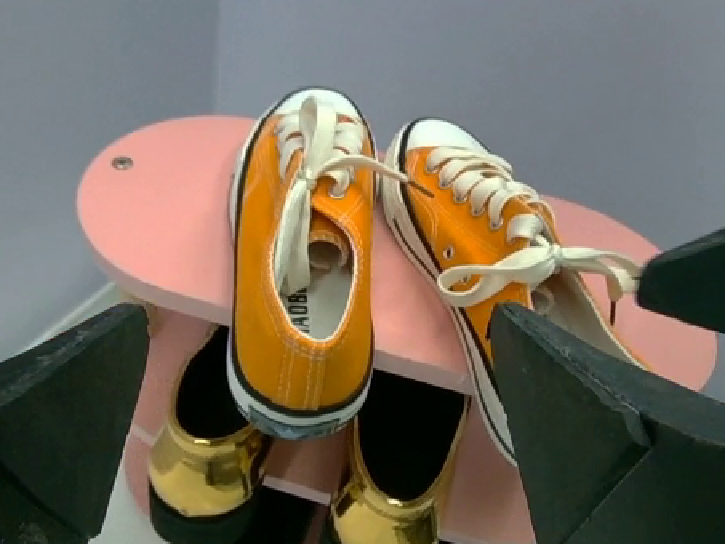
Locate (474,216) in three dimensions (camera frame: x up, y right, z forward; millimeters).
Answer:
(29, 58, 328)

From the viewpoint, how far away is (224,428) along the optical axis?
35.4 centimetres

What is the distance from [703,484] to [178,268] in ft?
0.999

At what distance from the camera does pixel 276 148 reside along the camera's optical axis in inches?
13.84

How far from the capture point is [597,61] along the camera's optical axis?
0.564 m

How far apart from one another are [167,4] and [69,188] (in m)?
0.215

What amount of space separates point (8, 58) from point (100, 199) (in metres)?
0.228

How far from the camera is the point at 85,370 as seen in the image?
0.366ft

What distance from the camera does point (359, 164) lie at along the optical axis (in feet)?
0.993

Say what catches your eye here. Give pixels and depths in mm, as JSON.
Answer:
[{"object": "orange sneakers", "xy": [296, 258], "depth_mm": 280}, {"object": "top board", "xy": [146, 194], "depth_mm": 371}, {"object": "gold loafers", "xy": [202, 468], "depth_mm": 351}]

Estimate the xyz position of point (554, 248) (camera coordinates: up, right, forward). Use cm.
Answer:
(1.1, 8.6, 28.3)

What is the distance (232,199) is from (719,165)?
1.507 ft

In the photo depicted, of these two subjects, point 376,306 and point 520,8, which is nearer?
point 376,306

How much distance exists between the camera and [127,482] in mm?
607

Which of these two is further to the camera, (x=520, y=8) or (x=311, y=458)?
(x=520, y=8)

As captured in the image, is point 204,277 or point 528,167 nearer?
point 204,277

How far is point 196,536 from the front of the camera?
0.380 meters

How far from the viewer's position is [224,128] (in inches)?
17.07
